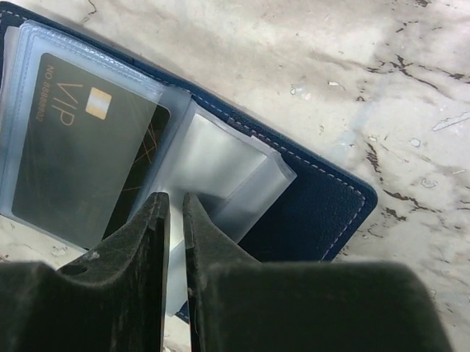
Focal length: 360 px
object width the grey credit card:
0.054 m
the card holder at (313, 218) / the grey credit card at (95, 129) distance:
0.090 m
